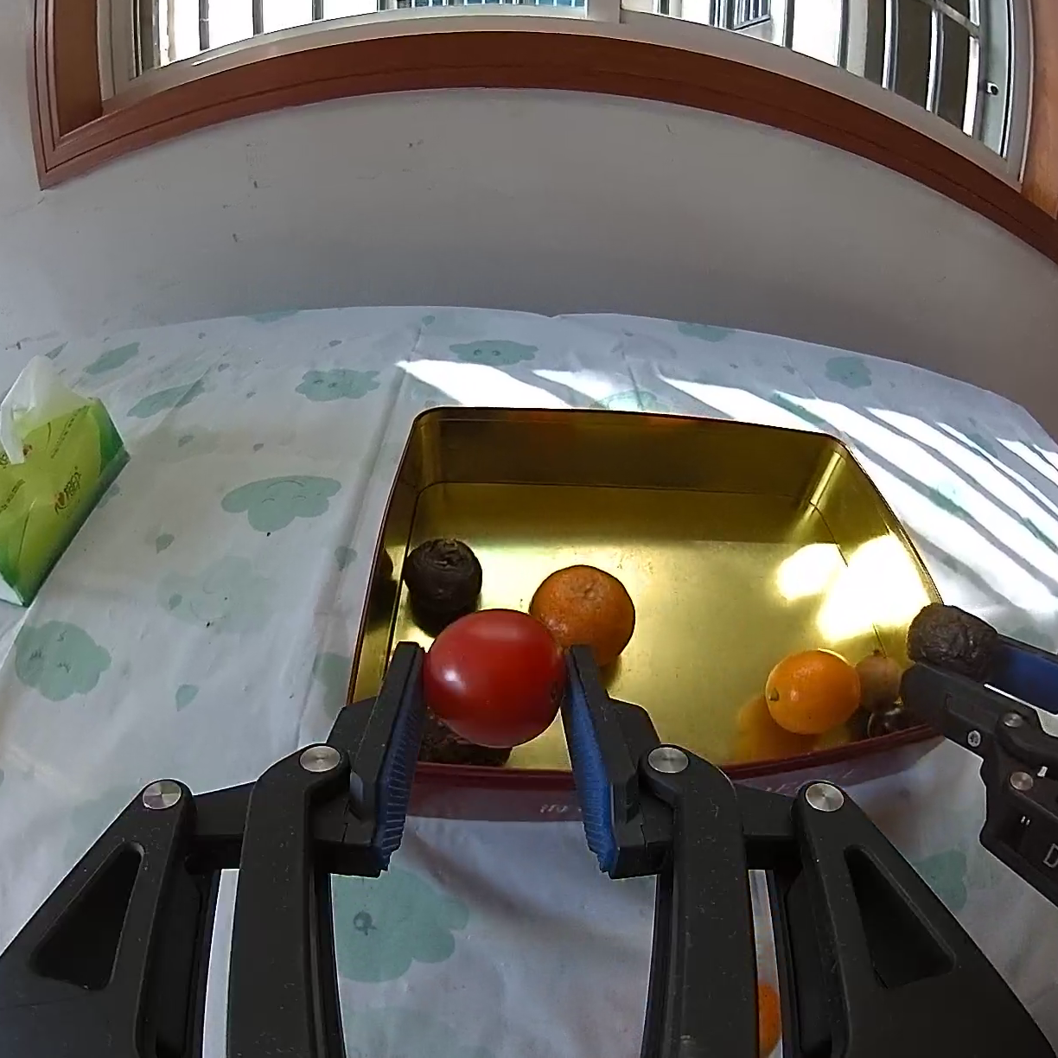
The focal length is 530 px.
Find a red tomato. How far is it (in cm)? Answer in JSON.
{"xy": [495, 666], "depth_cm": 10.3}
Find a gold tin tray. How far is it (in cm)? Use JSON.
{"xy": [755, 544], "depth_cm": 26.0}
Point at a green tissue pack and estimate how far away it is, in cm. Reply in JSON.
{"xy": [48, 455], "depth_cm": 23.7}
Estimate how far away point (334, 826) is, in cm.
6.4
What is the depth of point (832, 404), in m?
0.38
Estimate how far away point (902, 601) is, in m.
0.20
